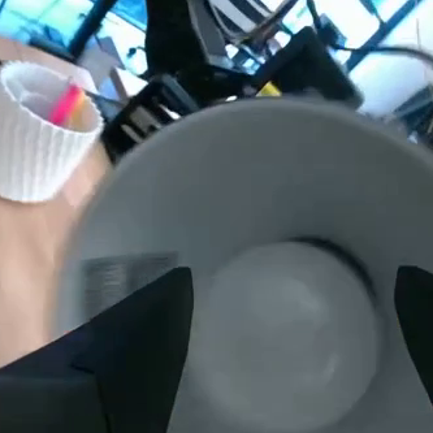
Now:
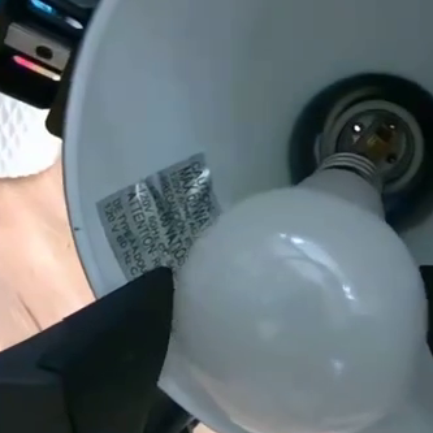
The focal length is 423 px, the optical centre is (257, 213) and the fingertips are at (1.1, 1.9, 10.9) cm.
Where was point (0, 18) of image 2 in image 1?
[135, 102]
